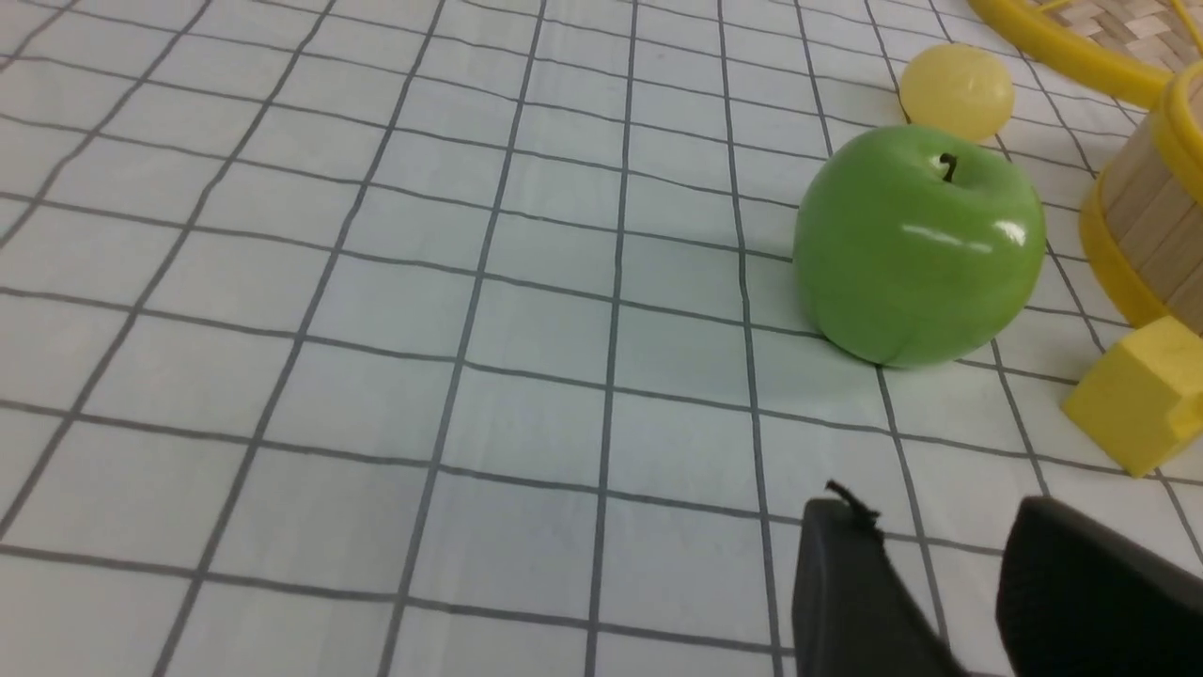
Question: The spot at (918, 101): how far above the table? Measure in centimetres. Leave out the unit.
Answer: 1.6

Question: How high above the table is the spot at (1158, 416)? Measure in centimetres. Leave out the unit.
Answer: 2.4

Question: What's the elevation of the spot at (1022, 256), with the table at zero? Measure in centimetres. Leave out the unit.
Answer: 6.1

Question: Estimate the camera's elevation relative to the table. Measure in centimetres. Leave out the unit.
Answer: 20.7

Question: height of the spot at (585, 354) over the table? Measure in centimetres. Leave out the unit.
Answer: 0.0

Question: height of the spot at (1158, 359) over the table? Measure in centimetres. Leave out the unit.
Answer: 3.6

